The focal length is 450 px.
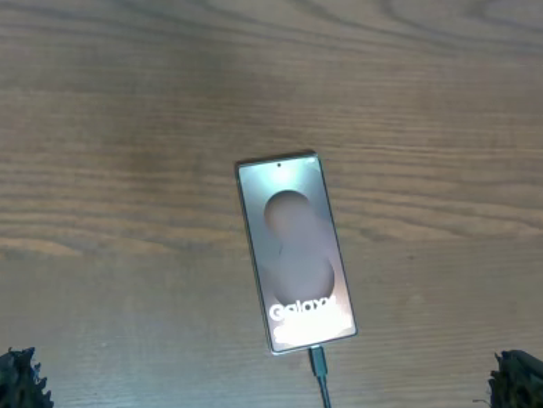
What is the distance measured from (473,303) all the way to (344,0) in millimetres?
321

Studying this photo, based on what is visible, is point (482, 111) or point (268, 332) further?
point (482, 111)

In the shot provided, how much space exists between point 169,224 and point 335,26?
0.837 feet

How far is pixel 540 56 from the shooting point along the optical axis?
1.651ft

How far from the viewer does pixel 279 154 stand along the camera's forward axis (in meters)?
0.410

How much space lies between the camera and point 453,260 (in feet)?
1.395

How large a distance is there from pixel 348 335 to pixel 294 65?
0.252 metres

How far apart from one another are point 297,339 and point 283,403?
0.174ft

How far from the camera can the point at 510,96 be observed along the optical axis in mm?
482

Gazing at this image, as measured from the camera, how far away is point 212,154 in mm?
396

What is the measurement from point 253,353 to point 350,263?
116mm

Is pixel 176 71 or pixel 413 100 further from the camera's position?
pixel 413 100

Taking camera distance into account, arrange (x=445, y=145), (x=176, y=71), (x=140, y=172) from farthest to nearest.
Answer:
(x=445, y=145)
(x=176, y=71)
(x=140, y=172)

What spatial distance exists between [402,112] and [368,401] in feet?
0.889

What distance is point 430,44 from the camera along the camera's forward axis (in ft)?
1.552

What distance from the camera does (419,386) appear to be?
391 millimetres

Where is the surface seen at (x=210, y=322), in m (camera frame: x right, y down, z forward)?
(-0.050, 0.098, 0.365)

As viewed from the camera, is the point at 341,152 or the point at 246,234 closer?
the point at 246,234

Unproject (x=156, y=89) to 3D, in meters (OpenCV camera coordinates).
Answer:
(-0.102, -0.101, 0.398)

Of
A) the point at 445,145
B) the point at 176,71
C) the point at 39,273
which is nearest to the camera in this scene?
the point at 39,273

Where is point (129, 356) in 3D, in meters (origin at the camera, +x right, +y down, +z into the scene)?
(-0.113, 0.120, 0.346)

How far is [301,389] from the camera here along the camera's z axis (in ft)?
1.211

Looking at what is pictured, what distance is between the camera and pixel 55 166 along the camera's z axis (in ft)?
1.197
